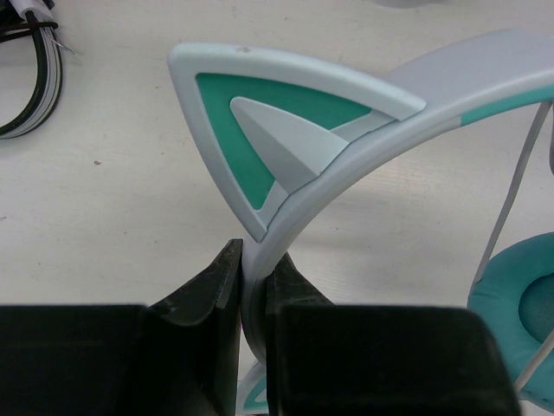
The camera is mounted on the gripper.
Camera-wise, pixel [25, 295] or the cat ear headphones at [519, 303], which is closer?
1. the cat ear headphones at [519, 303]
2. pixel [25, 295]
1.

Compute the norm of the vector from pixel [112, 73] to the cat ear headphones at [519, 303].
1. 67.5 cm
2. 115.5 cm
3. 39.4 cm
4. 197.8 cm
3.

Report the point-to-point distance between pixel [511, 66] and pixel [368, 146].
1. 3.2 cm
2. 6.6 cm
1.

Range to pixel [354, 122]?
1. 15.1 cm
2. 7.5 cm
3. 10.6 cm
4. 21.4 cm
2.

